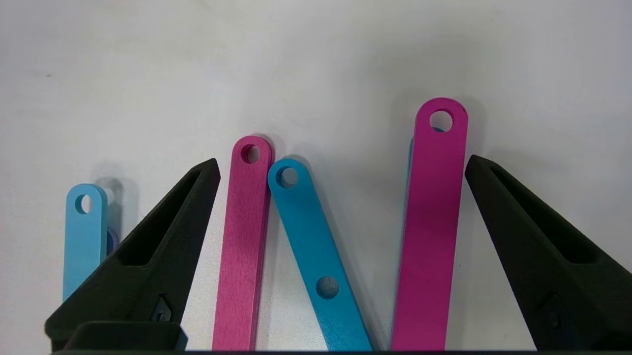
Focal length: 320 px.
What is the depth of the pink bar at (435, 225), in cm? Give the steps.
True span ≈ 2.0 cm
Edge pixels: (404, 222), (456, 228)
Span in pixels = √((456 - 404)² + (228 - 222)²) = 52 px
Depth = focal length × true span / span in pixels = 320 × 2.0 / 52 = 12.3 cm
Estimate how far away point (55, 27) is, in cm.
17.6
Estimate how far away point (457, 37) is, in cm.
14.0
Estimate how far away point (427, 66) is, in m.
0.142
